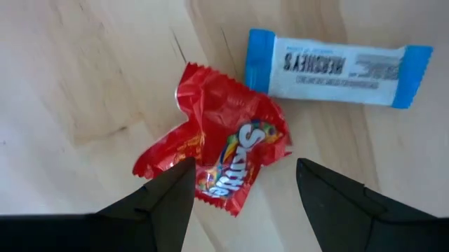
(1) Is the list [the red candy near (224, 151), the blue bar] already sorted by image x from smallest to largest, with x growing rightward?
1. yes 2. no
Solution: 1.
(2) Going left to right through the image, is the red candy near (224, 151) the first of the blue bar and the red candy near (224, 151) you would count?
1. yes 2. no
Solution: 1.
